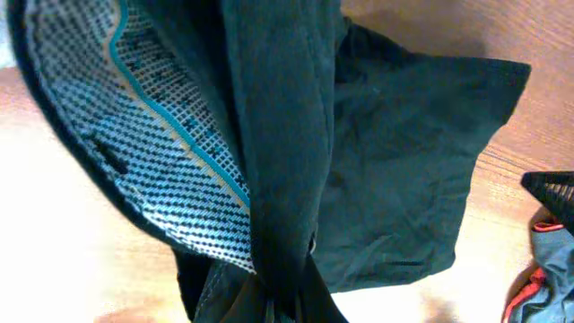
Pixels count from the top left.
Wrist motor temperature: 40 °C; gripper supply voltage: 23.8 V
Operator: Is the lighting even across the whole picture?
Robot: No, the lower left is very bright and washed out compared with the rest.
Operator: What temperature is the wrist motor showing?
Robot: 40 °C
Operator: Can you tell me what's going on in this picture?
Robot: A dark, rumpled piece of fabric lies on a brown surface, with part of it showing a paler mesh-like texture and a thin blue-green line. The dark tips of a gripper reach in at the bottom edge, right by the fabric. More fabric is partly visible in the lower right corner.
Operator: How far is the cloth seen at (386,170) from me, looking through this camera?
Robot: 14.0 inches
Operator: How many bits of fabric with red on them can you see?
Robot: Just one
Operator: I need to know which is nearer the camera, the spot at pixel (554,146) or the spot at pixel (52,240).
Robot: The spot at pixel (52,240)
